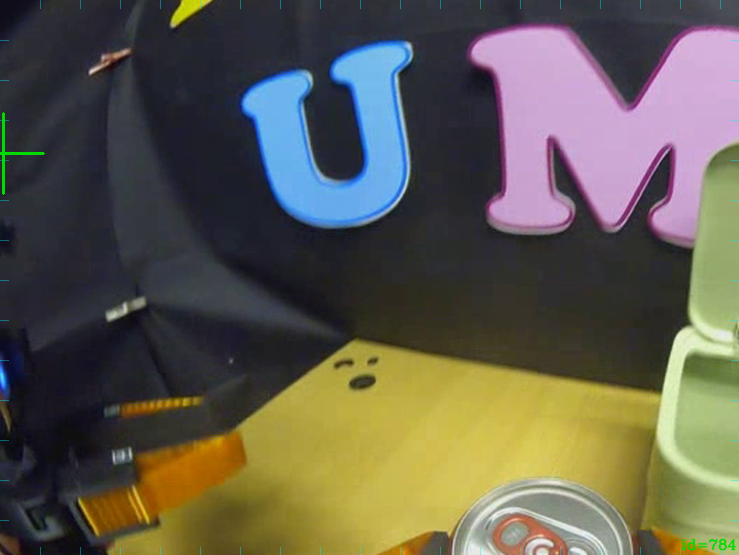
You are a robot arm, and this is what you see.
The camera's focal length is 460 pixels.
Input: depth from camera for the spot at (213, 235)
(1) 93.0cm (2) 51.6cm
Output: 1
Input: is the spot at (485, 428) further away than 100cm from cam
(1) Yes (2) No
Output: 2
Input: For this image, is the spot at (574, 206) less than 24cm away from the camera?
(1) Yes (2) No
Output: 2
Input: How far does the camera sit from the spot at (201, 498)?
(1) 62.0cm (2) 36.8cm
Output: 1
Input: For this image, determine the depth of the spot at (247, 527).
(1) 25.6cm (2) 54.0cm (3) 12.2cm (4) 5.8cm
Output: 2
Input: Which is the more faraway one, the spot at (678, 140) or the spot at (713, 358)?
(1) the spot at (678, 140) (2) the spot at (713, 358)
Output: 1
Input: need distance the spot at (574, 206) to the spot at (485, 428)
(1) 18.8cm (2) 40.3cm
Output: 2
